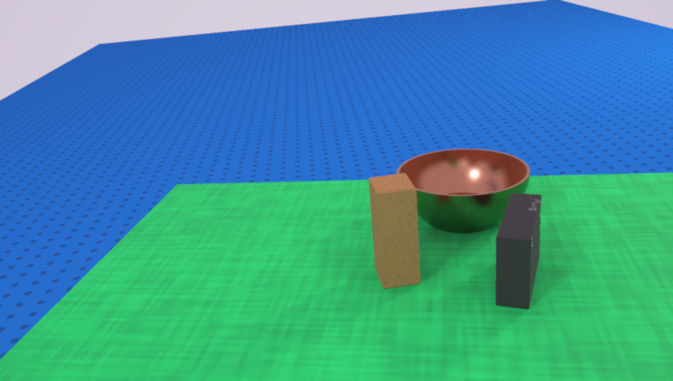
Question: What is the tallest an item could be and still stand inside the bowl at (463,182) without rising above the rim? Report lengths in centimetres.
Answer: 2.7 cm

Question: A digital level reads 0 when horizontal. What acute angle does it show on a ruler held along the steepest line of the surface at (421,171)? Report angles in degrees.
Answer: 73 degrees

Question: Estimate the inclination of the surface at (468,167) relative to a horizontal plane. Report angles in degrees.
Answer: 69 degrees

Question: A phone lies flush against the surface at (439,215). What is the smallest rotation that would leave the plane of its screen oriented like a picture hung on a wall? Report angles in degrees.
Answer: 26 degrees

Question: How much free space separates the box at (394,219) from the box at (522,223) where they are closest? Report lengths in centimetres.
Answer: 4.1 cm

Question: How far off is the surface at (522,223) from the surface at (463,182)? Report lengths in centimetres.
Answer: 12.9 cm

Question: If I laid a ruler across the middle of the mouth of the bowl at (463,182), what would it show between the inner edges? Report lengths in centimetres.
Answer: 7.8 cm

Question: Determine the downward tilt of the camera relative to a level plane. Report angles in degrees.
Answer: 22 degrees

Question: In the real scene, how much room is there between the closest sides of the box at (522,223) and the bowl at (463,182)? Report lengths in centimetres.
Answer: 1.7 cm

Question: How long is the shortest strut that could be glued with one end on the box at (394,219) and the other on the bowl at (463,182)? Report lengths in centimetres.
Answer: 2.8 cm

